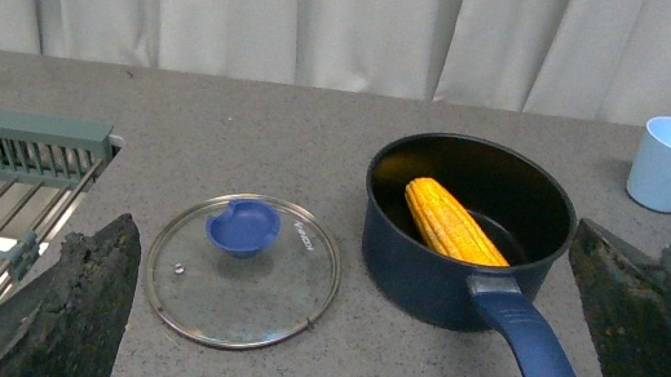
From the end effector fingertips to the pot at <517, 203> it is 423 mm.
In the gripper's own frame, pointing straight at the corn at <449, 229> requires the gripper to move down.
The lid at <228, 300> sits 347 mm from the gripper's fingertips.
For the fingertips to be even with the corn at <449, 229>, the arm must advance 249 mm.
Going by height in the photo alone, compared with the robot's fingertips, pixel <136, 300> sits lower.
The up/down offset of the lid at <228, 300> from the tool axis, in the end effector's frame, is 259 mm down.
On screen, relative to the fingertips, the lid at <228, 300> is lower.
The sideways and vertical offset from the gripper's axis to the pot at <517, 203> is 190 mm to the right and 224 mm down.
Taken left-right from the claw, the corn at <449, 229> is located 109 mm to the right.
